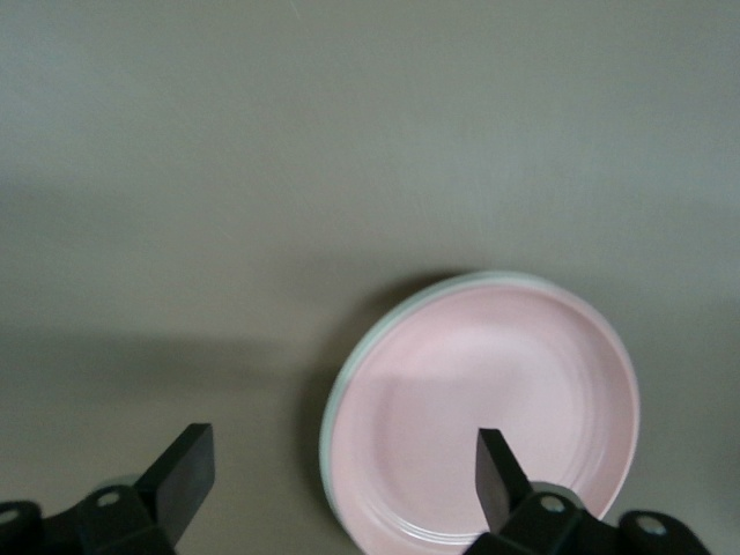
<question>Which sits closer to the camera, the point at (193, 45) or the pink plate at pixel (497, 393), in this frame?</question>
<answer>The point at (193, 45)</answer>
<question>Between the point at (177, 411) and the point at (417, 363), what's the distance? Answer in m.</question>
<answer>Around 0.136 metres</answer>
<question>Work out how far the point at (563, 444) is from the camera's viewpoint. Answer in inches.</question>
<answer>Around 11.6 inches</answer>
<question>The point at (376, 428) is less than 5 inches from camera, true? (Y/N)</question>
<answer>N</answer>
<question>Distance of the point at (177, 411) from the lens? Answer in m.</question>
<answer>Around 0.244 metres</answer>
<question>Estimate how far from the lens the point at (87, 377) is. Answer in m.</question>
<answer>Around 0.229 metres</answer>
